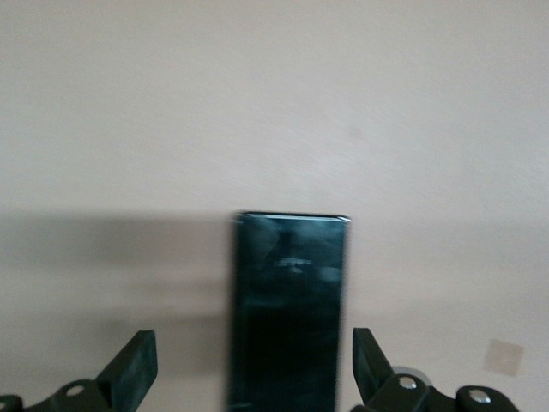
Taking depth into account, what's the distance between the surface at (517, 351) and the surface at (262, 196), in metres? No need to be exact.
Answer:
0.23 m
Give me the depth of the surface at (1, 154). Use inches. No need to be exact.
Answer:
7 in
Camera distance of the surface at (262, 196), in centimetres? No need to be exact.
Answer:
22 cm
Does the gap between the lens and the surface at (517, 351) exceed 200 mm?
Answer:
yes
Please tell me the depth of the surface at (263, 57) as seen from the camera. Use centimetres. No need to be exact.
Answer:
21 cm
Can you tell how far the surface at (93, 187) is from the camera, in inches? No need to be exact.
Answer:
8 in
